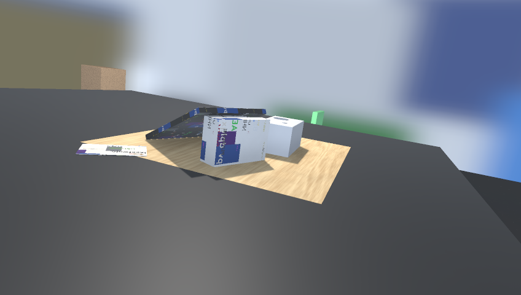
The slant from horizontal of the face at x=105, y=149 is 0°.
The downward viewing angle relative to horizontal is 13°.
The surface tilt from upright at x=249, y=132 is 0°.
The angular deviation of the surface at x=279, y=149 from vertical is 0°.
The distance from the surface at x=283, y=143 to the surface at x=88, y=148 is 12 in.
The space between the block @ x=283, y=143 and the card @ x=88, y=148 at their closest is 7 in.
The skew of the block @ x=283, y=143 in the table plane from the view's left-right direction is 73°.
